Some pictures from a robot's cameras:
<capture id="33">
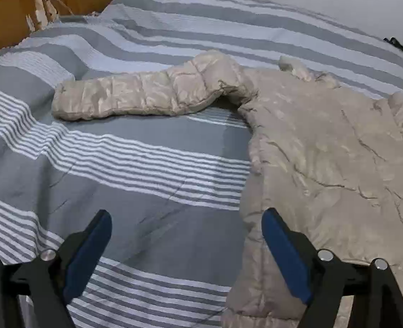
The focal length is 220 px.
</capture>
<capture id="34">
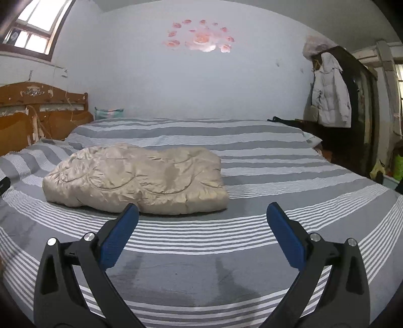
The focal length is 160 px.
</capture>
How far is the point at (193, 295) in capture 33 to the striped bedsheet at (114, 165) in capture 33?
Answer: Around 18.9cm, point to point.
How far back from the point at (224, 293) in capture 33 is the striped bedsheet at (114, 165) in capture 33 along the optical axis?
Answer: The striped bedsheet at (114, 165) in capture 33 is farther by 9.4cm.
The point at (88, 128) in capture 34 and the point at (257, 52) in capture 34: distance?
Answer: About 203.3cm apart.
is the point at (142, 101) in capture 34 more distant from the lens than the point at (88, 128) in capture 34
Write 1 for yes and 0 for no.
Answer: 1
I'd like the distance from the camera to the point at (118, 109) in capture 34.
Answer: The depth is 163.7cm.
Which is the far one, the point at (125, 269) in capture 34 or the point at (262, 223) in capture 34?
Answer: That would be the point at (262, 223) in capture 34.
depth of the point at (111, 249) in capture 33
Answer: Its depth is about 19.6cm.
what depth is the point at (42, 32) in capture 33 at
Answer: Close to 53.5cm.
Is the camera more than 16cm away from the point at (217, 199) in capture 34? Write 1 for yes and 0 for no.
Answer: 1
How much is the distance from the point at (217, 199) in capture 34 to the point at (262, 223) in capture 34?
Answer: That's roughly 10.0cm.
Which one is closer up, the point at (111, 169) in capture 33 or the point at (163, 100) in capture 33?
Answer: The point at (111, 169) in capture 33 is closest.
